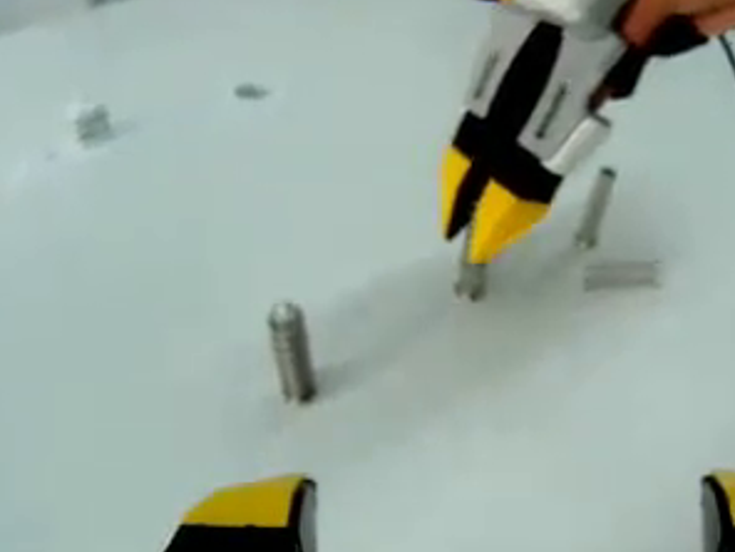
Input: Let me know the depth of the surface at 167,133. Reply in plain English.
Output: Looking through the camera, the surface at 167,133 is about 444 mm away.
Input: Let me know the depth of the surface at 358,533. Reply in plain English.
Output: Looking through the camera, the surface at 358,533 is about 204 mm away.
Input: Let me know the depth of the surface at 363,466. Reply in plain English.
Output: Looking through the camera, the surface at 363,466 is about 228 mm away.
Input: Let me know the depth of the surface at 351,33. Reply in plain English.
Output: Looking through the camera, the surface at 351,33 is about 658 mm away.
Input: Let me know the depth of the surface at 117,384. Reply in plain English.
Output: Looking through the camera, the surface at 117,384 is about 255 mm away.
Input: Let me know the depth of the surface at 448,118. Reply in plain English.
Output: Looking through the camera, the surface at 448,118 is about 478 mm away.
